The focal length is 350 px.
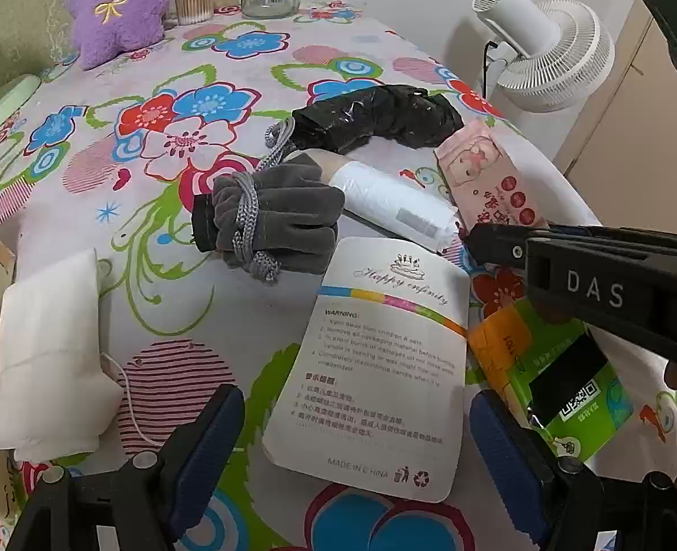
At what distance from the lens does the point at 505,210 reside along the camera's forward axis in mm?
157

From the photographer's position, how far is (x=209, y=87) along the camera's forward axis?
9.89 inches

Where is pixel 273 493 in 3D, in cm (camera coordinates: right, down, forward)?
(-2.4, 7.8, 10.7)

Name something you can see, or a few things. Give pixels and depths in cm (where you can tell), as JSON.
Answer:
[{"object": "white printed pouch", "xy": [385, 360], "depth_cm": 12.6}, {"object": "green pack", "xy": [568, 377], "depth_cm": 11.4}, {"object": "folded white cloth", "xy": [49, 349]}, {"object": "purple plush", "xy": [117, 0]}, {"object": "grey drawstring pouch", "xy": [271, 223], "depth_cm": 13.0}]

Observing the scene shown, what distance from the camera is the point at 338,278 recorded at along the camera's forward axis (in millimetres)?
153

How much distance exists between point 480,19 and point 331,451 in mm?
704

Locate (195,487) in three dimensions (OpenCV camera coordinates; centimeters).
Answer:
(-3.6, 5.1, 7.0)

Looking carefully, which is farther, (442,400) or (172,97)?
(172,97)

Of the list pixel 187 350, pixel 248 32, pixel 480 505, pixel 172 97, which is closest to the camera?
pixel 480 505

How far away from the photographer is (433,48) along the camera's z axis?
2.072ft

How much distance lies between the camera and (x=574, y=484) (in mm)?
56

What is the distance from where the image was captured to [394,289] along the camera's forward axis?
0.145 m

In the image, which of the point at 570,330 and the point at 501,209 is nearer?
the point at 570,330

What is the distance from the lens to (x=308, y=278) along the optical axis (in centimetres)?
15.6

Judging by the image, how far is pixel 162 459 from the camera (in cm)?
7.1

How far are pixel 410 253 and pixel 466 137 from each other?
80 mm

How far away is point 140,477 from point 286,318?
9.1cm

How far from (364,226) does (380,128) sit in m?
0.077
